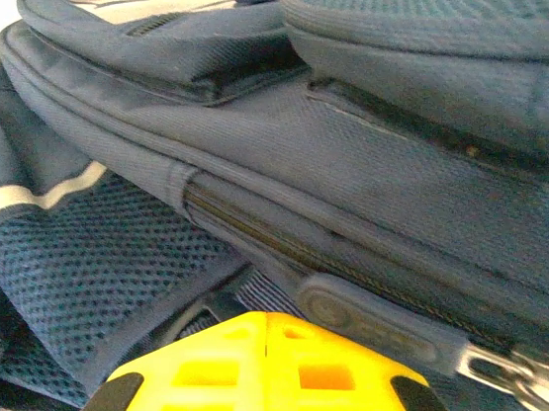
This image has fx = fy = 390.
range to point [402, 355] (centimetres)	8
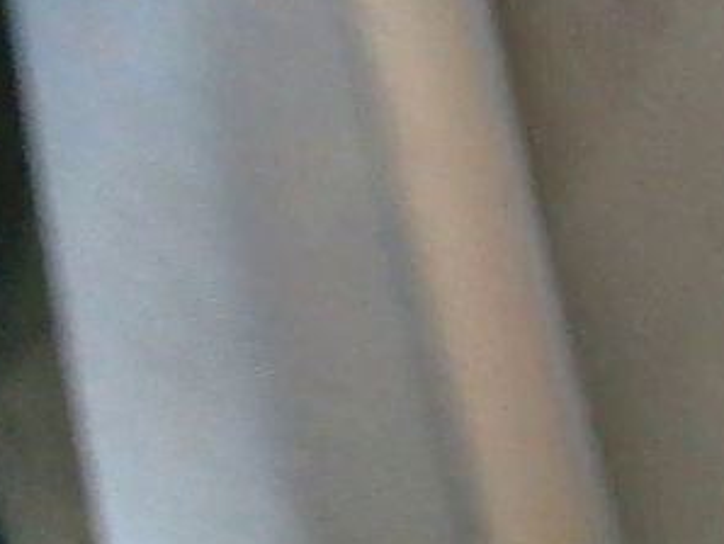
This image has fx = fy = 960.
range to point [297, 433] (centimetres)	10
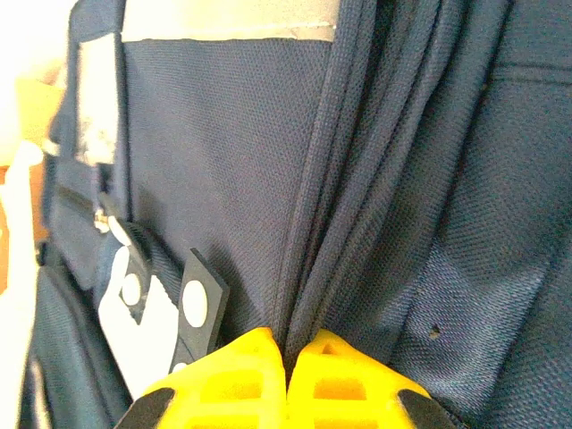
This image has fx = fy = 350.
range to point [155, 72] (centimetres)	14
